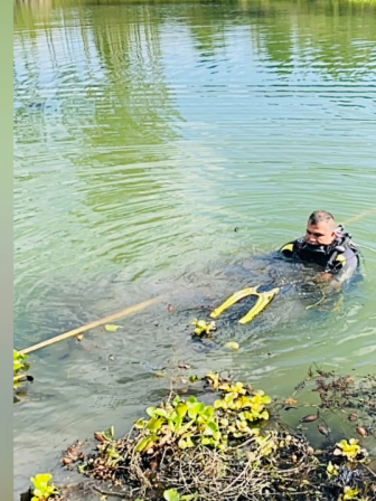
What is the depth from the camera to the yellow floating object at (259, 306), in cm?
316.2
